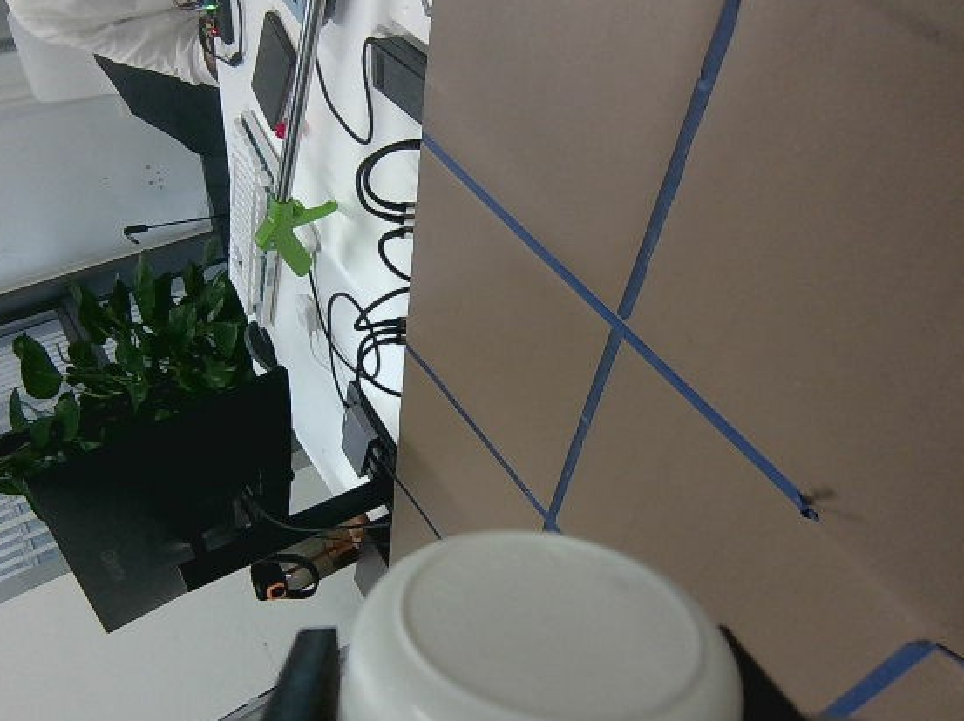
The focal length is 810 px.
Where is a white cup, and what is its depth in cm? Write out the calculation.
Pixel: (520, 659)
Endpoints: (347, 660), (733, 660)
Span in the image = 733 - 347 = 386 px
True span ≈ 5.6 cm
Depth = focal length × true span / span in the image = 810 × 5.6 / 386 = 11.8 cm
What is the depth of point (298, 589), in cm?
138.4
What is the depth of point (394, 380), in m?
1.01
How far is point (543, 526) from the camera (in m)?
0.72
